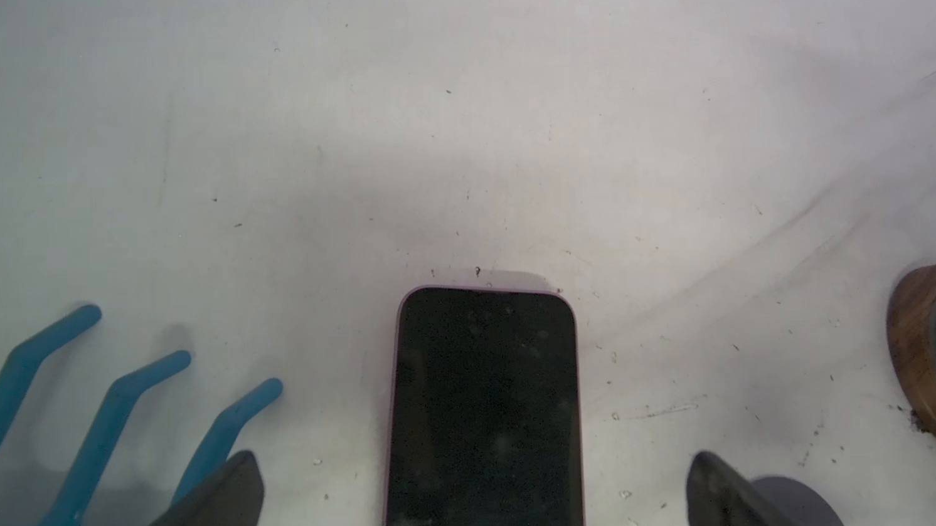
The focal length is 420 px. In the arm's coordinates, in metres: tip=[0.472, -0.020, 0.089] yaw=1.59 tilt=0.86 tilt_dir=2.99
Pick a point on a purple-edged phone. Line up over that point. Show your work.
Purple-edged phone: pixel (482, 374)
Where the gripper would land: (448, 453)
Gap right in the image ~ 0.012 m
Gap up in the image ~ 0.025 m
Image right, in the arm's axes = (cos(yaw), sin(yaw)) = (cos(1.59), sin(1.59)) = (-0.019, 1.000)
Image up, in the arm's axes = (-sin(yaw), cos(yaw)) = (-1.000, -0.019)
Move = gap right * image right + gap up * image up = 0.012 * (-0.019, 1.000) + 0.025 * (-1.000, -0.019) = (-0.025, 0.012) m
Target = tip + move = (0.472, -0.020) + (-0.025, 0.012) = (0.447, -0.008) m
Length of the move = sqrt((-0.025)**2 + 0.012**2) = 0.028 m
Already lined up (within 0.02 m)? 0.028 >= 0.02, so no
